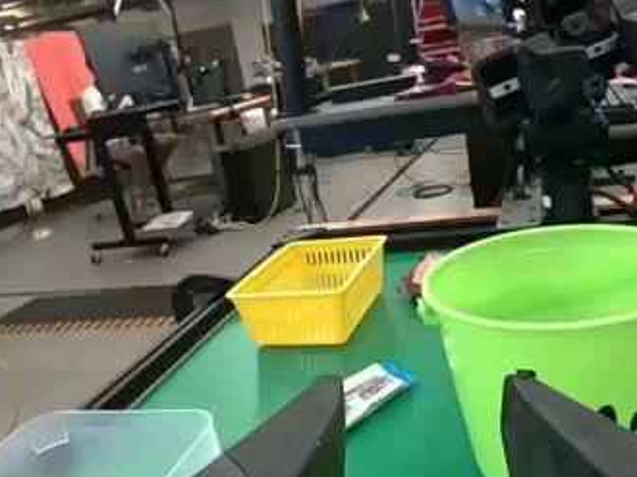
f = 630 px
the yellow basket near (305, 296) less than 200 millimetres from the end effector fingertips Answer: No
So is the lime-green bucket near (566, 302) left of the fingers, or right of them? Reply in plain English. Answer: Right, no doubt.
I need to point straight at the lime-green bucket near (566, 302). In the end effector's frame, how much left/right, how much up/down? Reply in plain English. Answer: Shift 116 millimetres to the right and 88 millimetres down.
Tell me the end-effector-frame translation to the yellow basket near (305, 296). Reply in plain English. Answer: The hand-frame displacement from the fingertips to the yellow basket near (305, 296) is 65 millimetres to the left, 130 millimetres down and 402 millimetres forward.
